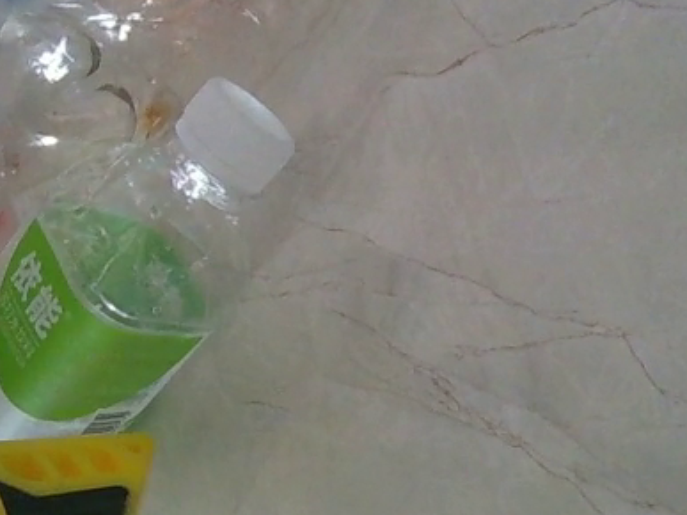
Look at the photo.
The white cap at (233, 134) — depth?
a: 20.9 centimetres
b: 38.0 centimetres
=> a
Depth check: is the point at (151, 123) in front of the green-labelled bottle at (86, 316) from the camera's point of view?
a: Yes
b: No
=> b
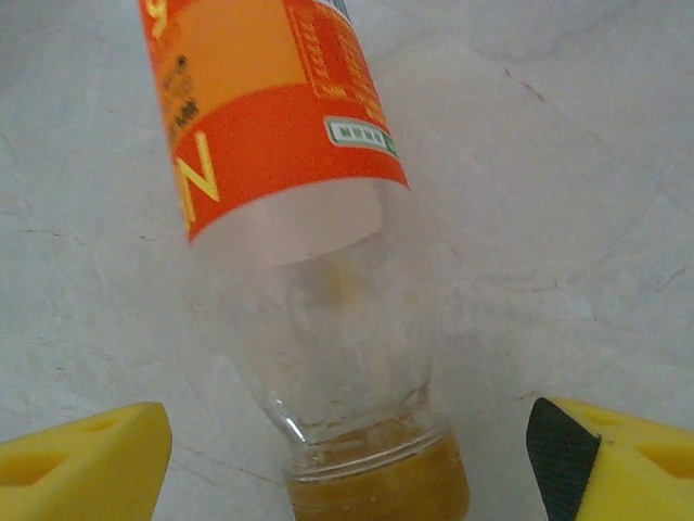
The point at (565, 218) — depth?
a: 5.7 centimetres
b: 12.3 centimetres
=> b
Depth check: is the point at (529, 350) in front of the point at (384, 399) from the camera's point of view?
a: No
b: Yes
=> a
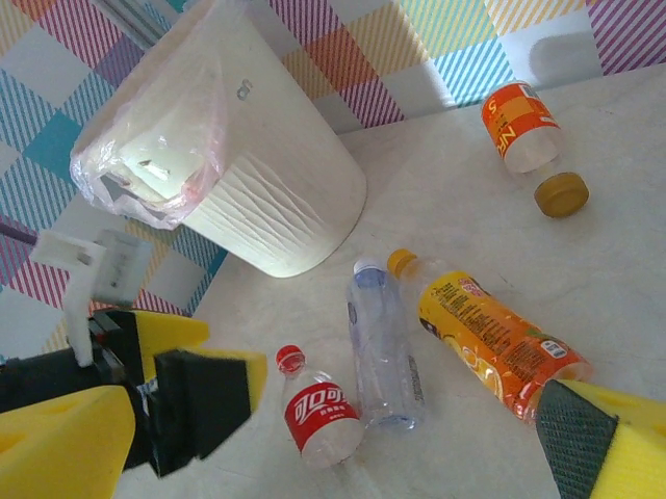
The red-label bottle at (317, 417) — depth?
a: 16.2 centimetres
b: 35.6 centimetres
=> b
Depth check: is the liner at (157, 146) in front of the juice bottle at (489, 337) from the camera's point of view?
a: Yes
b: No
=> b
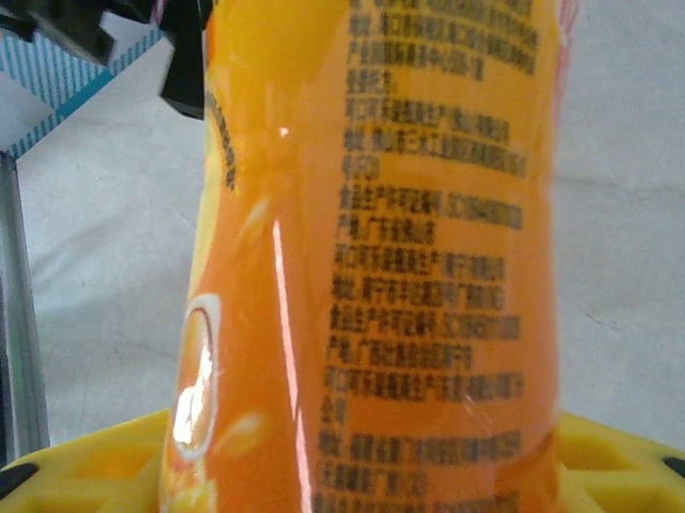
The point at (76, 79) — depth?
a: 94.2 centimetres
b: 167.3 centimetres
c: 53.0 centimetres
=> c
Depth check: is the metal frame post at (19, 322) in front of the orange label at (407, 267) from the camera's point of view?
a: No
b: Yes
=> a
